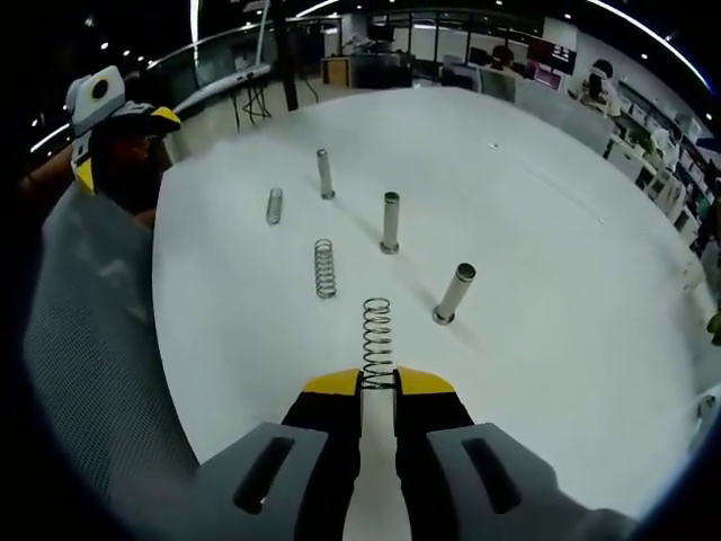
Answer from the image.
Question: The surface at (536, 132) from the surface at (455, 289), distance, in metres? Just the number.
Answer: 0.721

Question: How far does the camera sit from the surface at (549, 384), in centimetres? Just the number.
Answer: 13.0

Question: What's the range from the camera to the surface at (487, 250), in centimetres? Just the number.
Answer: 21.4

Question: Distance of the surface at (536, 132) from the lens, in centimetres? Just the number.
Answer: 50.9

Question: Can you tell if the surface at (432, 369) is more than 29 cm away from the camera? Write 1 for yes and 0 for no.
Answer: 0

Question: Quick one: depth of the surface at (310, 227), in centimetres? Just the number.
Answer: 23.8

